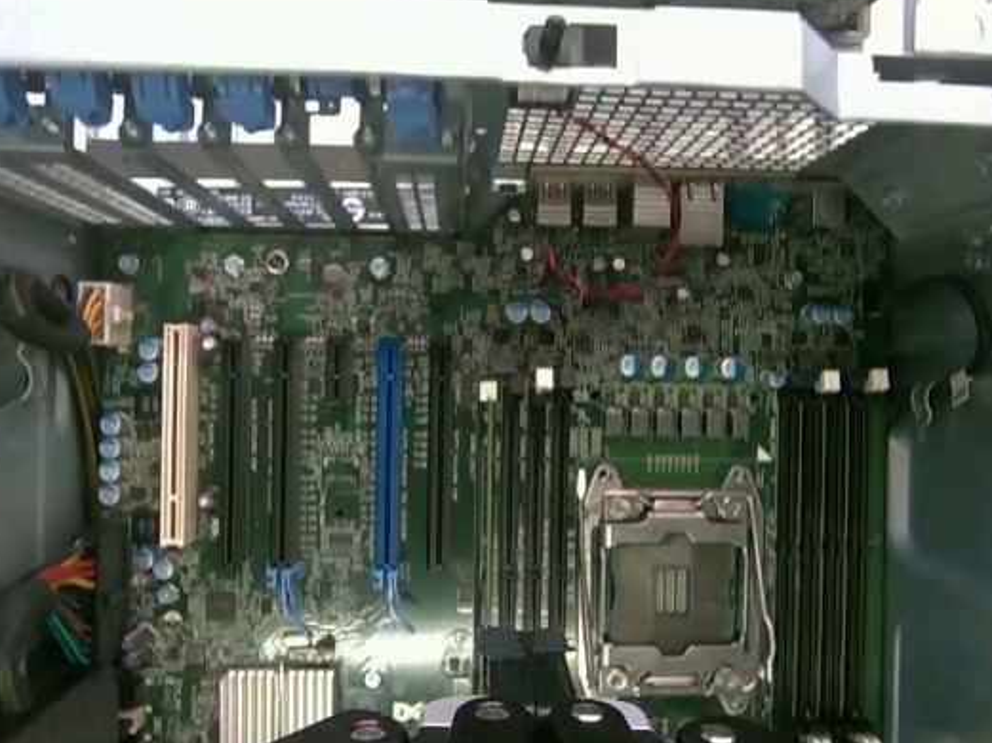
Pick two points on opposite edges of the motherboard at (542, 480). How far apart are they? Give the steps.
Real size ≈ 32.2 cm
Edge pixels: (112, 513), (883, 455)
Size in pixels = √((883 - 112)² + (513 - 455)²) = 773 px
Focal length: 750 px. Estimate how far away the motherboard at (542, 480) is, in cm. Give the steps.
Depth = focal length · real size / size in pixels = 750 · 32.2 / 773 = 31.2 cm
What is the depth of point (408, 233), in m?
0.308
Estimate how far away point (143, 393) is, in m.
0.304
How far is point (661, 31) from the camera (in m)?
0.160
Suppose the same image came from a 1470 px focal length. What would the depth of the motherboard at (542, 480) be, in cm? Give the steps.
Depth = focal length · real size / size in pixels = 1470 · 32.2 / 773 = 61.2 cm
